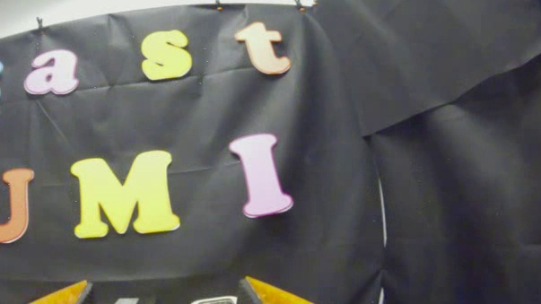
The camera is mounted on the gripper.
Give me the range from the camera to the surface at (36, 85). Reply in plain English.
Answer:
The depth of the surface at (36, 85) is 31.9 inches.
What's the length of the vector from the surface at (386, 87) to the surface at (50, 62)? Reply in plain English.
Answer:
The surface at (386, 87) and the surface at (50, 62) sit about 51.0 inches from each other.
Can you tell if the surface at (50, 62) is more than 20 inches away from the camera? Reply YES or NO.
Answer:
YES
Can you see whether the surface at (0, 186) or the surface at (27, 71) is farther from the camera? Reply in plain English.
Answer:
Out of the surface at (0, 186) and the surface at (27, 71), the one further from the camera is the surface at (27, 71).
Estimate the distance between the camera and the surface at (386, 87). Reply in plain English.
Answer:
The camera sees the surface at (386, 87) at a depth of 38.1 inches.
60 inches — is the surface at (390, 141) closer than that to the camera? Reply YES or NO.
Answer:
YES
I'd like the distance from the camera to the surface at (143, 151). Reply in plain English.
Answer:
The surface at (143, 151) is at a depth of 35.9 inches.
